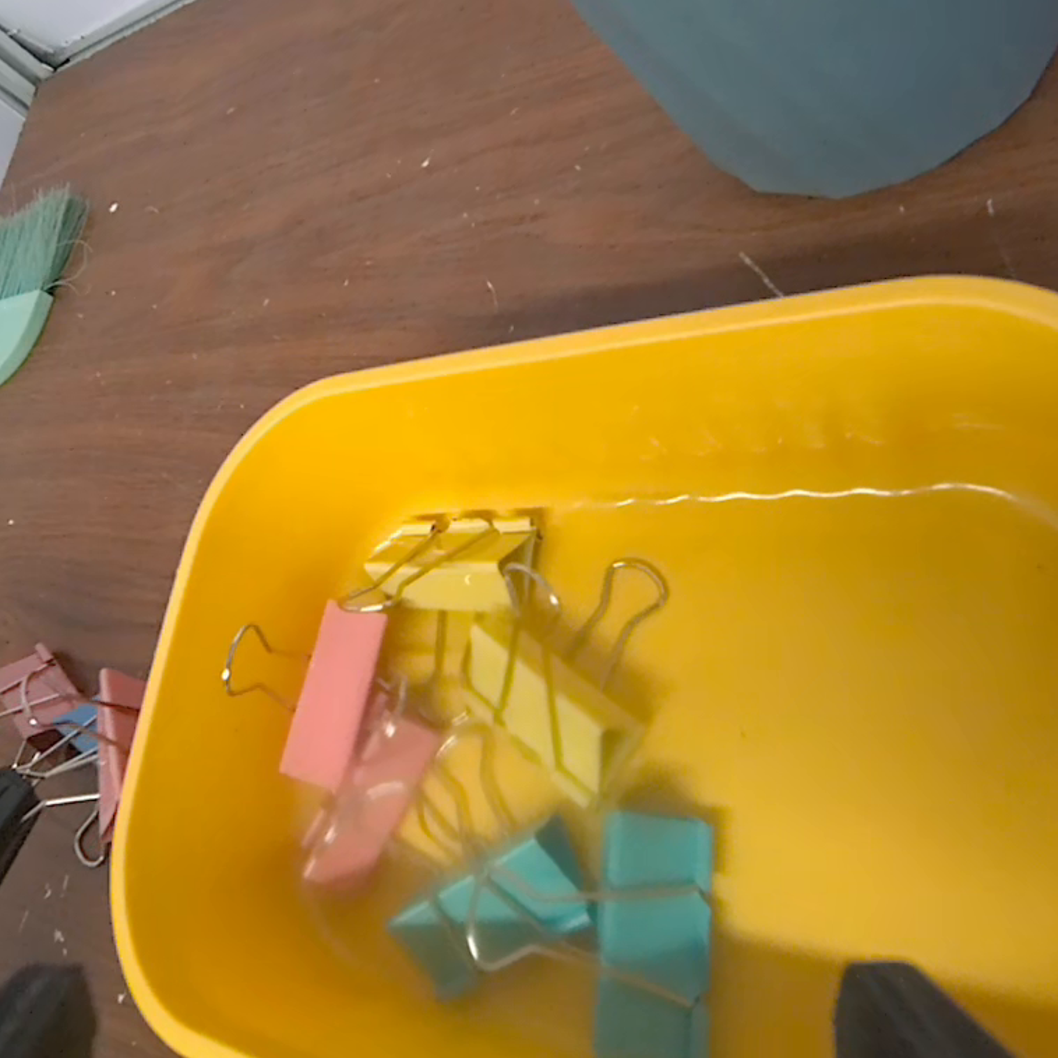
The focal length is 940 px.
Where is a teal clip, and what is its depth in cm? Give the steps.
Pixel: (653, 913)
Edges: (598, 944), (711, 947)
Apparent span = sqrt((711 - 598)^2 + (947 - 944)^2) = 113 px
True span ≈ 2.5 cm
Distance from the camera = focal length * true span / apparent span = 940 * 2.5 / 113 = 20.8 cm
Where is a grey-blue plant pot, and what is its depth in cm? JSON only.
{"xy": [840, 64], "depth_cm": 21.0}
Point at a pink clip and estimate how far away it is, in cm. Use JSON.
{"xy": [346, 639], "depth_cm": 29.5}
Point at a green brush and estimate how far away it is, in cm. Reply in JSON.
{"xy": [21, 250], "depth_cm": 58.9}
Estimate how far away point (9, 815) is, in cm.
28.9
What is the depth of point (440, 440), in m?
0.273
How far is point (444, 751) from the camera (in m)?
0.282
